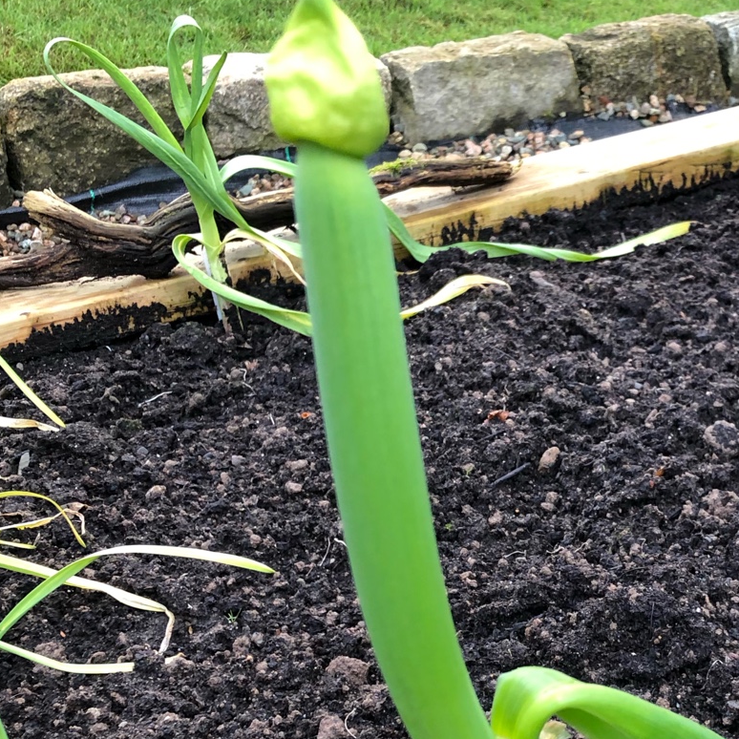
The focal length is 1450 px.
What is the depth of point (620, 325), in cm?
149.6
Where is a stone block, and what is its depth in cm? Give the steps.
Position in the image: (480, 85)
Edge pixels: (391, 97), (575, 73)
Span in pixels = √((575 - 391)² + (97 - 73)²) = 186 px
Real span ≈ 28.6 cm
Depth = focal length × real span / span in pixels = 1450 × 28.6 / 186 = 223.0 cm
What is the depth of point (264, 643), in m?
1.155
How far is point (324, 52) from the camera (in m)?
0.659
